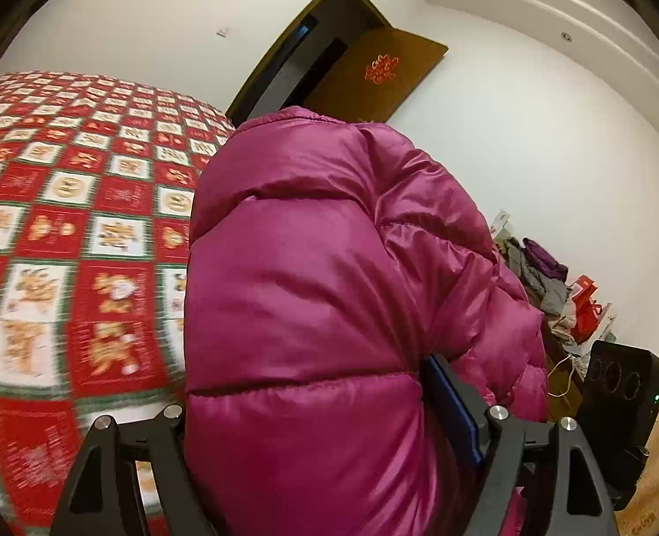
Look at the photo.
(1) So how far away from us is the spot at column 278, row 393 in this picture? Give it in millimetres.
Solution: Relative to the camera, the spot at column 278, row 393 sits at a depth of 64 millimetres.
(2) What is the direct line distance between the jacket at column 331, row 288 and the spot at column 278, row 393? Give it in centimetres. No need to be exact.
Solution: Measured point to point, the jacket at column 331, row 288 and the spot at column 278, row 393 are 3 centimetres apart.
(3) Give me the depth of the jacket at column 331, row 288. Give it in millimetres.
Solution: The estimated depth of the jacket at column 331, row 288 from the camera is 80 millimetres.
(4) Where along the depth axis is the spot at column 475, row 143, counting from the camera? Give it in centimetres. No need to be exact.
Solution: Seen from the camera, the spot at column 475, row 143 lies at a depth of 166 centimetres.
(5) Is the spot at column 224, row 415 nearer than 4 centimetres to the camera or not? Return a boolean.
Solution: False
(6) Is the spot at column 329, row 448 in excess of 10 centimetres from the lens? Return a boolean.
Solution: False
